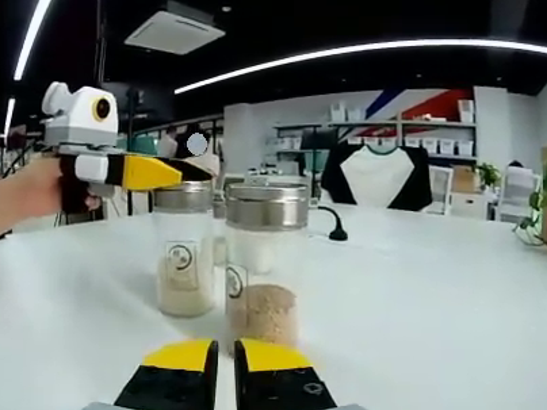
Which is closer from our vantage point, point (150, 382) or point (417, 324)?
point (150, 382)

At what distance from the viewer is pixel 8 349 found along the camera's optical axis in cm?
12.5

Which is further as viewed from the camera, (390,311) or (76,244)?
(76,244)

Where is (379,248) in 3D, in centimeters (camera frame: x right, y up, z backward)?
(19.9, -7.8, -49.9)

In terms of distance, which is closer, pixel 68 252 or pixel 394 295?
pixel 394 295

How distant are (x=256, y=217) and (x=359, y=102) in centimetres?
563.5

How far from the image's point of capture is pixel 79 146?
8.98 inches

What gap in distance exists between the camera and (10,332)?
14.4cm

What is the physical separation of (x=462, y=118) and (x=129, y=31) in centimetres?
528.4

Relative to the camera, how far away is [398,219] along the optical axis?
31.93 inches

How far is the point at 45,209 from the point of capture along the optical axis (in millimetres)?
228

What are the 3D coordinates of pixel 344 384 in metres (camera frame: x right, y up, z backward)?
(0.052, -0.118, -0.158)

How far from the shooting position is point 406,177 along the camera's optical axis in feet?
3.490

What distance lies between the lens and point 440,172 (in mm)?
2229

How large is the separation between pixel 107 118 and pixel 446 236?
70.3 cm

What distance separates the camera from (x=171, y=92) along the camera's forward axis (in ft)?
7.272

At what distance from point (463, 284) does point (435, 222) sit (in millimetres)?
521
